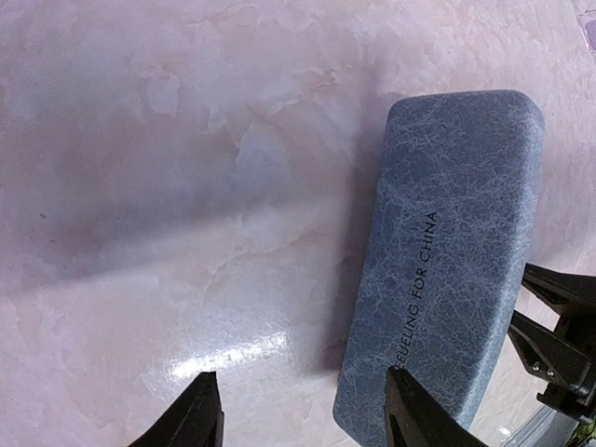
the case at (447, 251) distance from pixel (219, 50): 12.1 centimeters
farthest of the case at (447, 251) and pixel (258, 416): pixel (258, 416)
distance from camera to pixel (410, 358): 11.8 centimeters
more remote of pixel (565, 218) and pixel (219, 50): pixel (565, 218)
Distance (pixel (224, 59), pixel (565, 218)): 34.4 centimeters
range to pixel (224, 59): 12.5 centimeters
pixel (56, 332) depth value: 11.5 centimeters
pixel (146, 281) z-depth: 12.9 centimeters
